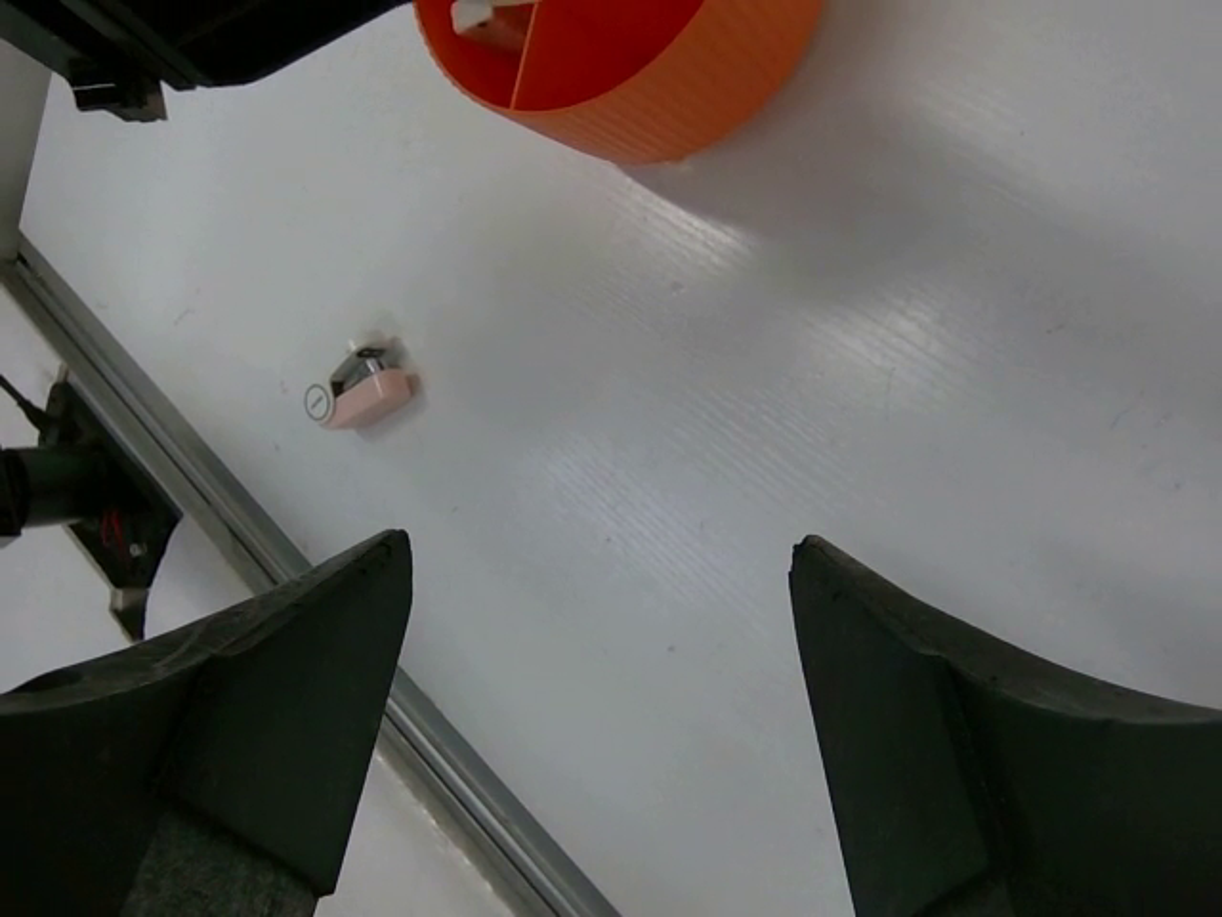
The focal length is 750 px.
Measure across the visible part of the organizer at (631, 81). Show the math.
Real span ≈ 12.8 cm
Opposite edges: (453, 82), (785, 82)
Span in the image = 785 - 453 = 332 px
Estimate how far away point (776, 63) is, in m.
0.279
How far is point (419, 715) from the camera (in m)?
0.446
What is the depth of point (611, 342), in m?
0.363
